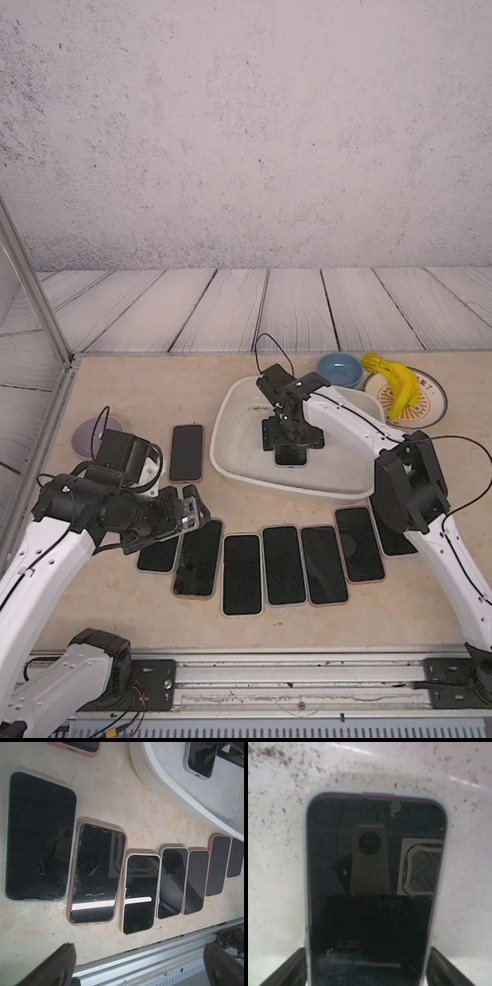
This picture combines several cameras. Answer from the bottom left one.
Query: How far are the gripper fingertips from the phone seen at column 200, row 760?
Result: Approximately 318 mm
